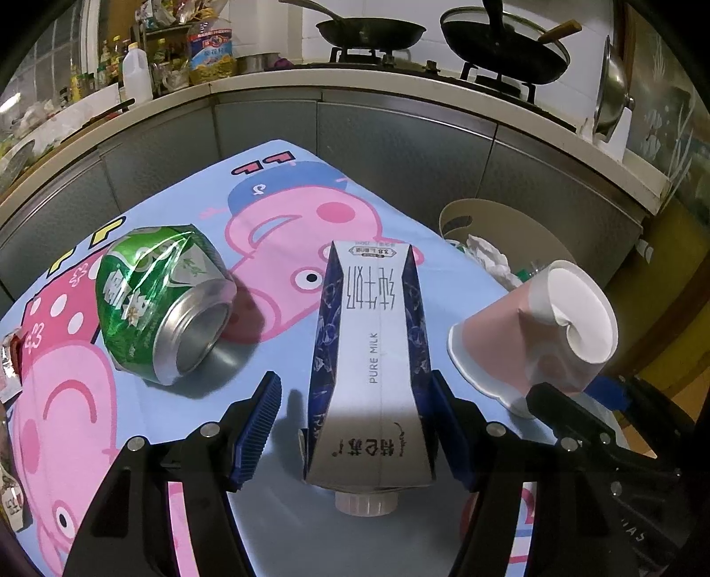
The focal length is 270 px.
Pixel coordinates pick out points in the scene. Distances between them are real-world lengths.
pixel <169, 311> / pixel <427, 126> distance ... 20.4 inches
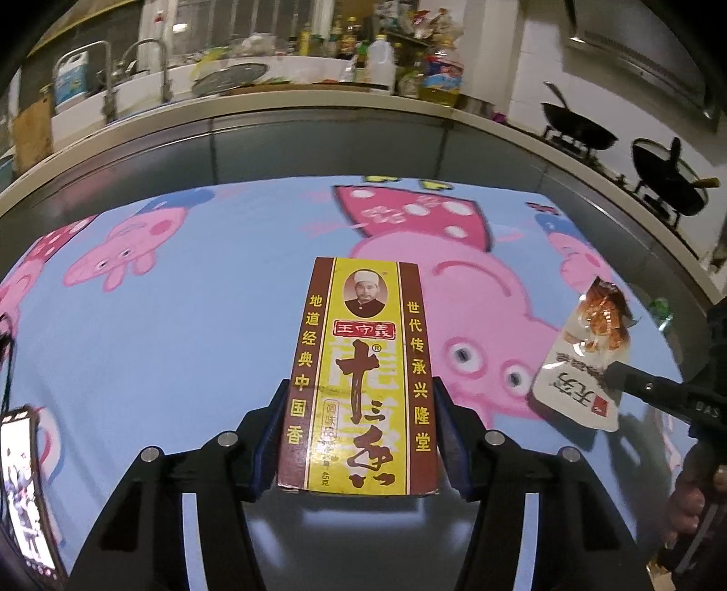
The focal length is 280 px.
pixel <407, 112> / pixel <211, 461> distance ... 35.8 inches
